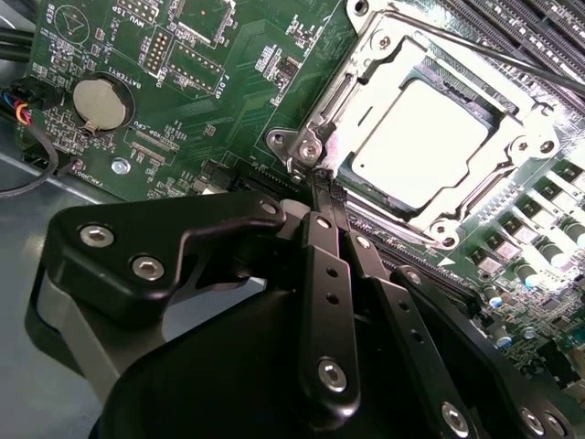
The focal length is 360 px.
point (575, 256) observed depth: 6.8 inches
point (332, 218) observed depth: 5.1 inches
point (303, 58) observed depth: 5.2 inches
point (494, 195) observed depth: 6.2 inches
